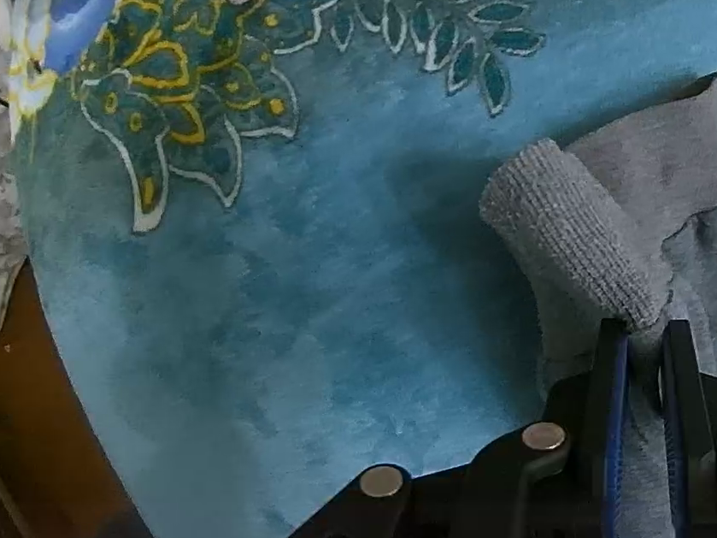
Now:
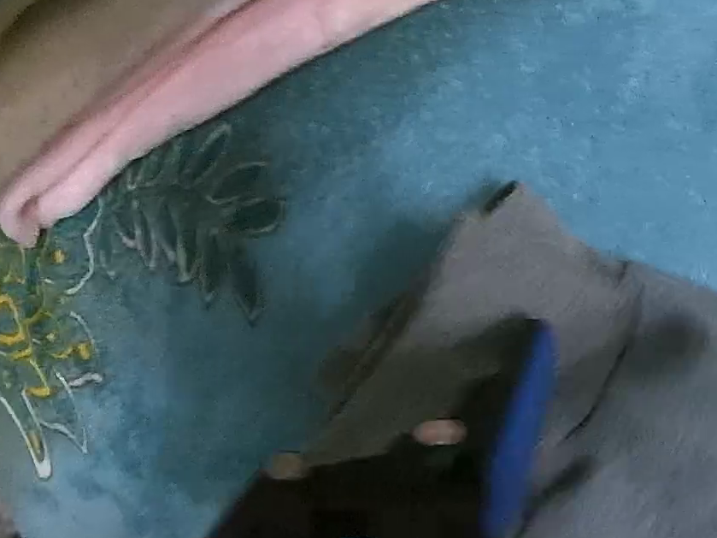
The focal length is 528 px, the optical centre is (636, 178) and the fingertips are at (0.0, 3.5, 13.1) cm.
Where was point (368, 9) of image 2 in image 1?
out of view
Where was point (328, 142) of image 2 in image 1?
[581, 10]
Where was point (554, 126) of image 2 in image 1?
out of view
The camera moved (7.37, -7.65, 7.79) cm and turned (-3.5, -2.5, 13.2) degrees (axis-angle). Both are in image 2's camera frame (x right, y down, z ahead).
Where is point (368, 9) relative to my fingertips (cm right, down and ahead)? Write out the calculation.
In image 1: out of view, so can't triangulate
Depth: about 16.3 cm
Right of the camera: about -9.5 cm
Down from the camera: about -6.0 cm
From the fingertips = (right, down, depth) - fingertips = (-9.5, -6.0, 16.3) - (0.0, 3.5, 13.1) = (-9.5, -9.5, 3.2) cm
Between the fingers? no
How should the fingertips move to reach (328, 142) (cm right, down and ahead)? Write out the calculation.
In image 1: (581, 10)
Lens distortion: too large to triangulate
Depth: about 16.5 cm
Right of the camera: about -11.0 cm
Down from the camera: about -1.3 cm
From the fingertips = (right, down, depth) - fingertips = (-11.0, -1.3, 16.5) - (0.0, 3.5, 13.1) = (-11.0, -4.8, 3.4) cm
Between the fingers? no
